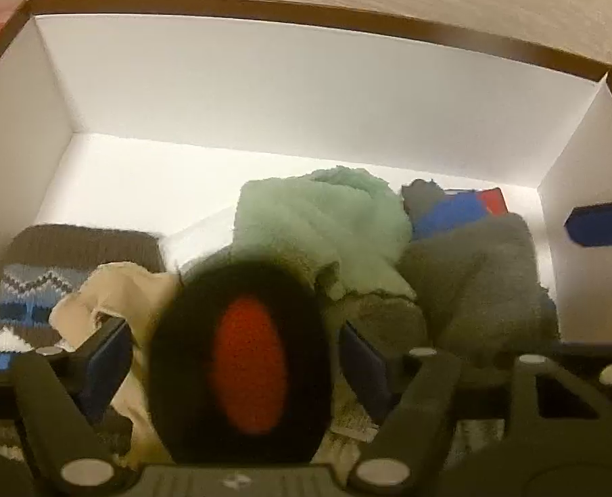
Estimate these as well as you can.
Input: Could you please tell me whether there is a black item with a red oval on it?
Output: Yes, there is.
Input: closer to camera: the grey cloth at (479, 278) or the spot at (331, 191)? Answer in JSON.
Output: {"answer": "grey cloth at (479, 278)"}
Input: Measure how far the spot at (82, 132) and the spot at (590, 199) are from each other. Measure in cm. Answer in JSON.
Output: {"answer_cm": 33.1}
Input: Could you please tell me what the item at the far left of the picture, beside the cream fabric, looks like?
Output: A patterned knit item
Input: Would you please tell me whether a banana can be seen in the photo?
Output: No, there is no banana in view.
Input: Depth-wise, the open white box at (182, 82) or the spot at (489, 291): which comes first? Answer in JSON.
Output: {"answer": "spot at (489, 291)"}
